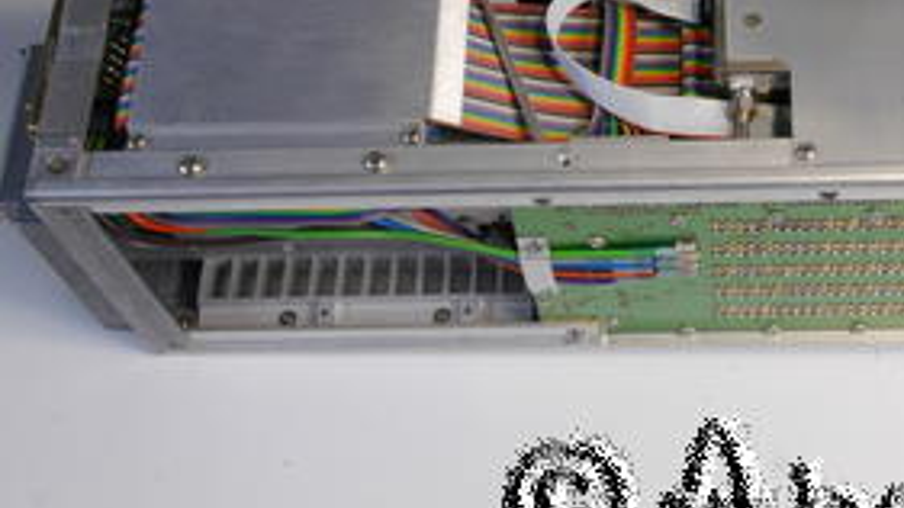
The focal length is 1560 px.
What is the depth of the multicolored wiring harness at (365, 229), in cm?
52.0
